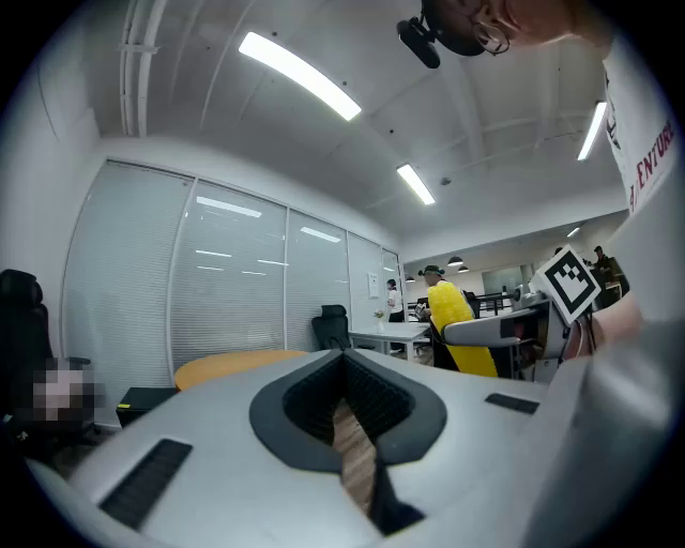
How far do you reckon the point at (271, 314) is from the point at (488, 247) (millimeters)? about 4267 mm
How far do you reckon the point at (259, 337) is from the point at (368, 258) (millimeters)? about 2223 mm
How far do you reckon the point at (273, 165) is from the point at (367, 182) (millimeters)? about 1932 mm
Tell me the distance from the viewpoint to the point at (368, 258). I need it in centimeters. about 297 cm
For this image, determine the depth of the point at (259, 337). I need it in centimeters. about 140 cm
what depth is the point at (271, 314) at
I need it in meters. about 1.53 m
